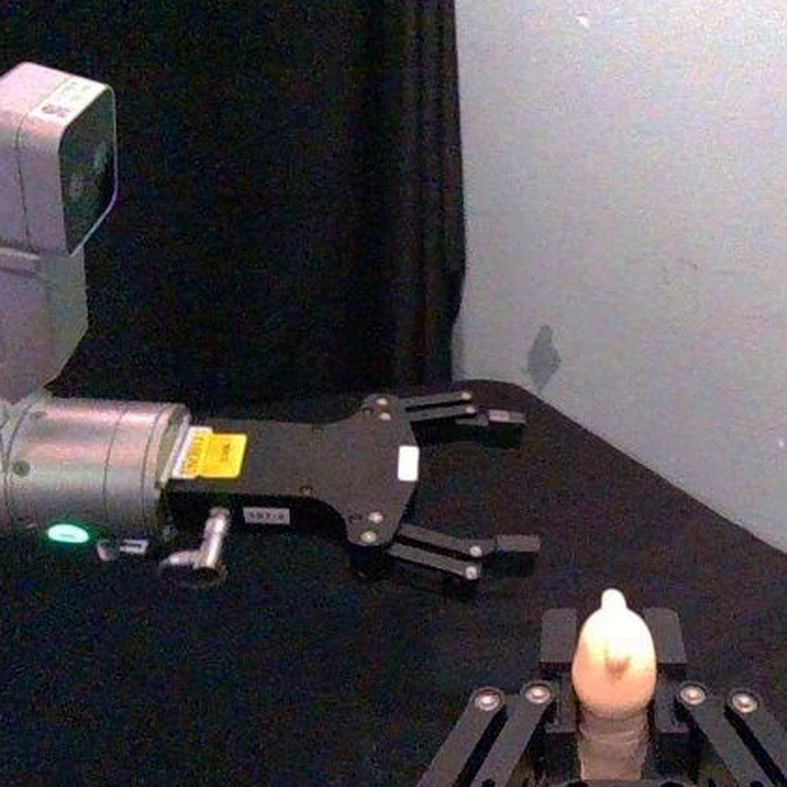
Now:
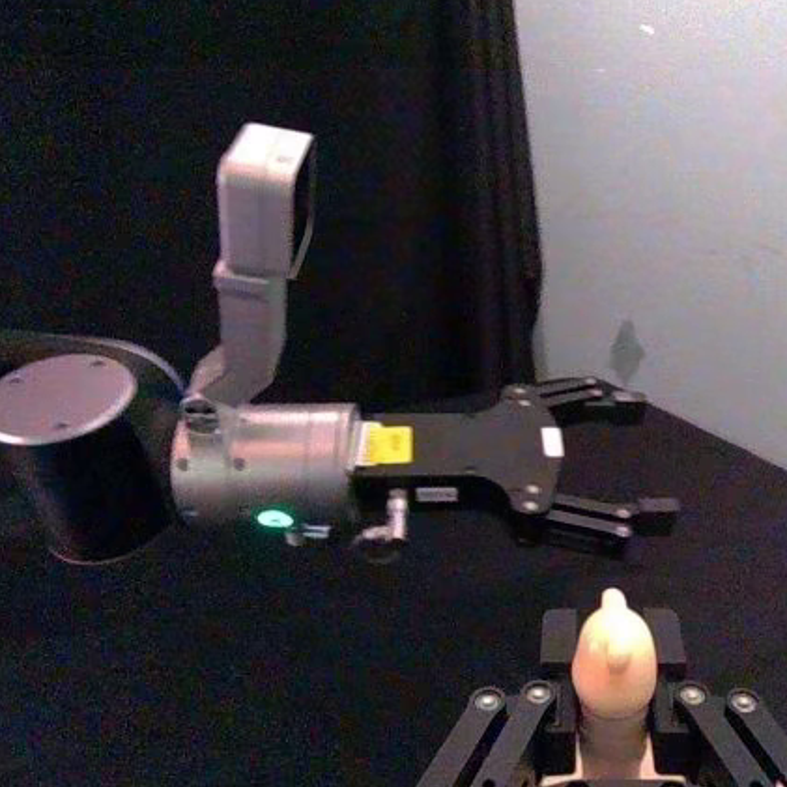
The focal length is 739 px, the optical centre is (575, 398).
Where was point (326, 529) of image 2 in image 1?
[144, 545]
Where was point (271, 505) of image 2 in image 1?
[61, 518]
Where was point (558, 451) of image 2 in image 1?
[412, 474]
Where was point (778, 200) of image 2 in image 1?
[701, 214]
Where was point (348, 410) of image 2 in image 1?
[169, 412]
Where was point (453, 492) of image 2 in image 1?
[286, 514]
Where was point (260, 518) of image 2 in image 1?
[49, 532]
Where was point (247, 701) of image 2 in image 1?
[40, 736]
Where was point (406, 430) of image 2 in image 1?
[240, 439]
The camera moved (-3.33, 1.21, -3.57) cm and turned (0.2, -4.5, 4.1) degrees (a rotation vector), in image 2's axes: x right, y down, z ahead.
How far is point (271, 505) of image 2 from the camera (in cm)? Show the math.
Same point in image 1: (61, 518)
Lens distortion: small
Corrected for the turn = (61, 518) rotated by (-0.2, 4.5, -4.1) degrees = (152, 547)
Shift in x = 152 - 271 = -119 px
Pixels from centre = 152 - 575 = -423 px
Depth = (focal length * move right - pixels from centre * move ahead) / shift = (739 * (-3.33) - (-423) * (-3.57)) / (-119) = (-2460.87 - 1510.11) / (-119) = -3970.98 / (-119) = 33.4 cm
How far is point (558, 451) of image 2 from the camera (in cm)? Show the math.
Same point in image 1: (412, 474)
Lens distortion: small
Corrected for the turn = (412, 474) rotated by (-0.2, 4.5, -4.1) degrees = (478, 485)
Shift in x = 478 - 558 = -80 px
Pixels from centre = 478 - 575 = -97 px
Depth = (focal length * move right - pixels from centre * move ahead) / shift = (739 * (-3.33) - (-97) * (-3.57)) / (-80) = (-2460.87 - 346.29) / (-80) = -2807.16 / (-80) = 35.1 cm
